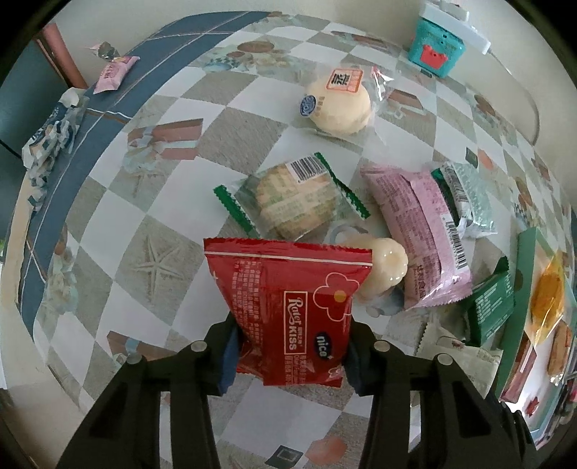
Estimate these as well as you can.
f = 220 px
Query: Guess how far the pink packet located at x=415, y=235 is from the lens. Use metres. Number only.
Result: 0.120
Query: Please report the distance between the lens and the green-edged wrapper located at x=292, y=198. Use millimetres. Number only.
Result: 133
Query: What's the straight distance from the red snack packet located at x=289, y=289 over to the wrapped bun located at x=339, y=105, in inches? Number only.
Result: 5.4
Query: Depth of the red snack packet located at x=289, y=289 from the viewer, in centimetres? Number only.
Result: 8.7
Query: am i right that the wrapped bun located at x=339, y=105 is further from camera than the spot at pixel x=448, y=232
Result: yep
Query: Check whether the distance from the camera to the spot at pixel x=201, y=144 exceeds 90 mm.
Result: yep
